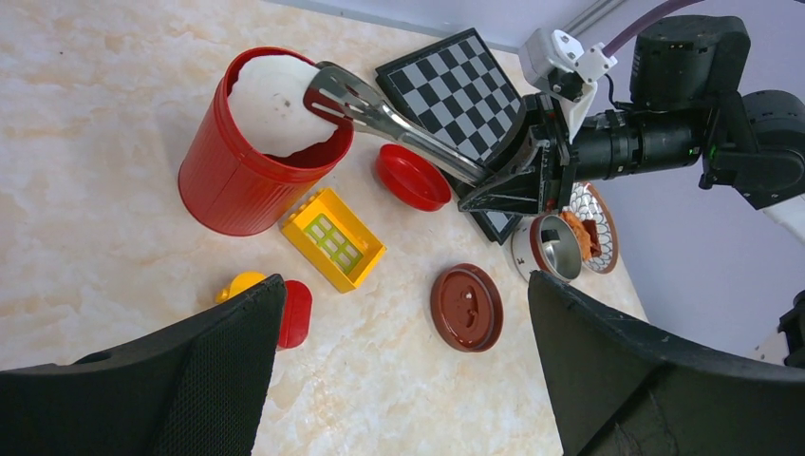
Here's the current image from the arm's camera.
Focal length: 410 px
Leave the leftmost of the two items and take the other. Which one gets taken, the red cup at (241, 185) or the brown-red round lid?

The brown-red round lid.

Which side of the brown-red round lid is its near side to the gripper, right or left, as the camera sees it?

Left.

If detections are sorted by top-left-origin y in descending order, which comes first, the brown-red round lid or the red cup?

The brown-red round lid.

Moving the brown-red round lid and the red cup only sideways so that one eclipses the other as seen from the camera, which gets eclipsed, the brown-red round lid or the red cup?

The brown-red round lid.

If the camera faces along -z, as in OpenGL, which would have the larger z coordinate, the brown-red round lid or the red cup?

The red cup.

